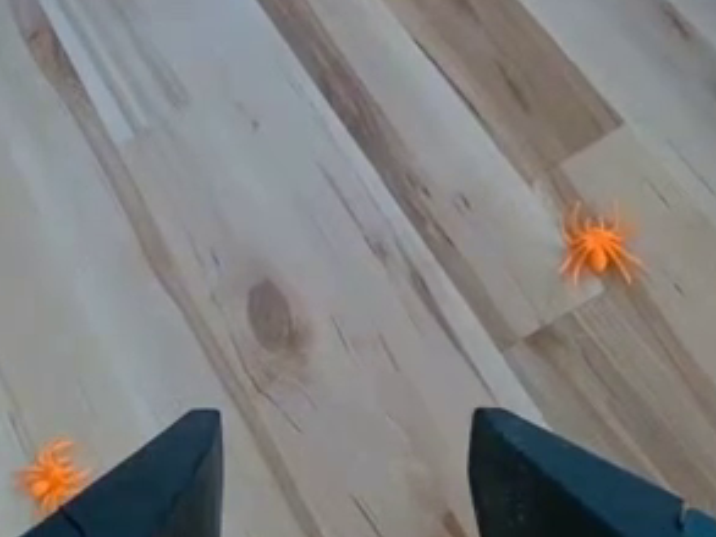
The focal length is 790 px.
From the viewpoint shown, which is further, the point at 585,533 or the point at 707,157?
the point at 707,157

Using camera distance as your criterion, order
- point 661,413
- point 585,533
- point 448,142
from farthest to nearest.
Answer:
point 448,142, point 661,413, point 585,533

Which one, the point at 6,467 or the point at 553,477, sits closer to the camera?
the point at 553,477

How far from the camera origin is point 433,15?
0.343 metres

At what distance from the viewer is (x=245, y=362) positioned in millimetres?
306

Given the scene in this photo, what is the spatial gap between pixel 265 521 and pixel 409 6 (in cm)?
22.1

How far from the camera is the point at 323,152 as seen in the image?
0.331 m

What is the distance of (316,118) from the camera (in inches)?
13.23

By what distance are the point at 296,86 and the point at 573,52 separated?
112 millimetres

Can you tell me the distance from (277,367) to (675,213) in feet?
0.513

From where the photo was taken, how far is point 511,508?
92mm

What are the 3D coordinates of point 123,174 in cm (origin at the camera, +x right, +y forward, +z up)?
(-10.4, 34.3, 4.1)

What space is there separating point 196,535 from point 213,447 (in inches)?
0.48

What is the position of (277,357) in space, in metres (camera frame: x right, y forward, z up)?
(-0.032, 0.304, -0.035)

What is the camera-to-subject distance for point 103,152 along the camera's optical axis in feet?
1.143

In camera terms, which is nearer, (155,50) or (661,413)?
(661,413)

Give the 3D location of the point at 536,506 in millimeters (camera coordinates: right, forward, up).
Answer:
(19, 85, -25)

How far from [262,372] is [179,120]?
4.79 inches

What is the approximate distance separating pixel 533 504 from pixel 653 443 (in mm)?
207

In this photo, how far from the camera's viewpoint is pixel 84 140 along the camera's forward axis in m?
0.352

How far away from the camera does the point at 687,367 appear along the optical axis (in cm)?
28.1

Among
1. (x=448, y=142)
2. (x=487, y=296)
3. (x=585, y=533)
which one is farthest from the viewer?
(x=448, y=142)

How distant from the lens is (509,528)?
0.303 feet
